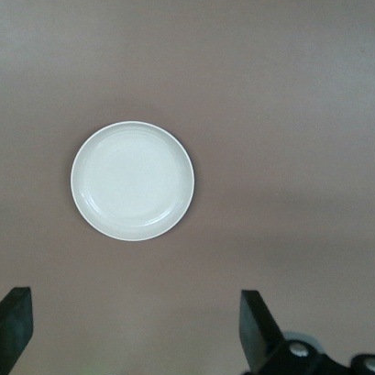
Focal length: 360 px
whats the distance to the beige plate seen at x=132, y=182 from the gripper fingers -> About 43.2 cm.
